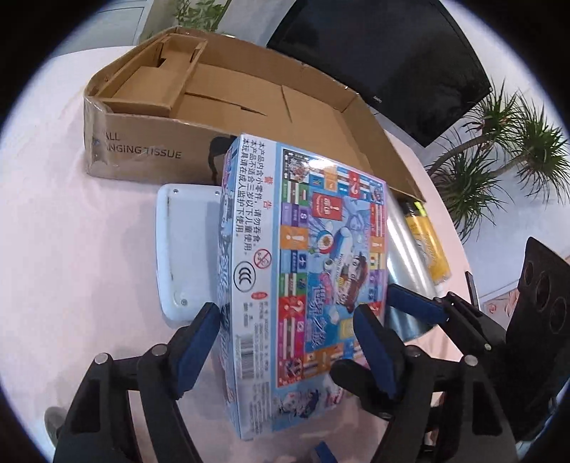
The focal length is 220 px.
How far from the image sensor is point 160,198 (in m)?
0.153

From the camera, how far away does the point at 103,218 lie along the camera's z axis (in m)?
0.152

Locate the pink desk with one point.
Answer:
[71, 249]

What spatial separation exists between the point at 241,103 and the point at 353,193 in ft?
0.917

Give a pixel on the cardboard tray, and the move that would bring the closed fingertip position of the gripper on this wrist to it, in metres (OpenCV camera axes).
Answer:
(143, 150), offset (-0.122, -0.116, 0.016)

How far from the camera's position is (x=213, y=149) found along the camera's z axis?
16.5 centimetres

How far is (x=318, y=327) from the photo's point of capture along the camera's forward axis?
122 mm

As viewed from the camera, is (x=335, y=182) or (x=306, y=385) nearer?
(x=306, y=385)

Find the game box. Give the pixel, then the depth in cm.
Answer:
(303, 271), 12.0 cm

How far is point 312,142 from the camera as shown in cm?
33.7

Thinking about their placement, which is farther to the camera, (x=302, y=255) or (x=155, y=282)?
(x=155, y=282)

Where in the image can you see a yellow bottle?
[428, 246]

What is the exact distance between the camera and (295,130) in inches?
13.10

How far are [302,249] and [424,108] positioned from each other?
1.172 metres

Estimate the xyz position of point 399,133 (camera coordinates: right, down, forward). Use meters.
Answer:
(0.677, -0.659, 1.054)

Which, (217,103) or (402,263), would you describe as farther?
(217,103)

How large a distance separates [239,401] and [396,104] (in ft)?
3.799

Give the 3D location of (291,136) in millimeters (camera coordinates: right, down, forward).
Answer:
(11, -170, 319)

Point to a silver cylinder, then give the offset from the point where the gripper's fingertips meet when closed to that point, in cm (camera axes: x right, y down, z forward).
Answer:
(406, 264), offset (11.1, -1.7, 4.7)

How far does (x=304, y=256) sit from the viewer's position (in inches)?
4.81

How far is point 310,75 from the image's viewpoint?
38.1cm

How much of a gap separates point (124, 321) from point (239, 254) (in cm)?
12.3
